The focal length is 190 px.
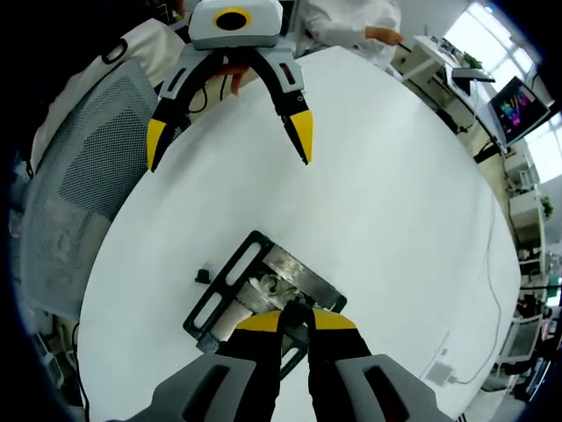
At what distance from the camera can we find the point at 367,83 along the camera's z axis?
0.299 m

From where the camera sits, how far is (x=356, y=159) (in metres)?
0.246

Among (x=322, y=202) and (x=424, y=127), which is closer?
(x=322, y=202)

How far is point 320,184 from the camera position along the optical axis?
23.0 centimetres

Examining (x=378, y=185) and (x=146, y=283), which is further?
(x=378, y=185)

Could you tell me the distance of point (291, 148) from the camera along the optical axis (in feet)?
0.774

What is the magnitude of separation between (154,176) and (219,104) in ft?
0.492

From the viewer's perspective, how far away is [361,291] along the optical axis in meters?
0.211

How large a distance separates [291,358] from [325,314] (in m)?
0.136

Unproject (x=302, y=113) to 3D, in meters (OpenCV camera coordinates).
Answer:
(0.010, -0.096, 0.144)

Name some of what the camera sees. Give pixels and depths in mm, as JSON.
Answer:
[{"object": "dark rubber stopper", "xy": [296, 313], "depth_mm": 118}]

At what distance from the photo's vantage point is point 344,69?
11.79 inches

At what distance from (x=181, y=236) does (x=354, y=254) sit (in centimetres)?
21.2

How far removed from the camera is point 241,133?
232 millimetres

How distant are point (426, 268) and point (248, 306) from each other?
260 mm

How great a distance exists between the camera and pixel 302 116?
0.145 meters

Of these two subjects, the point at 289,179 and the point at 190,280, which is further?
the point at 289,179

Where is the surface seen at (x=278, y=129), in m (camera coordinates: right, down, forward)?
(-0.017, -0.132, 0.240)
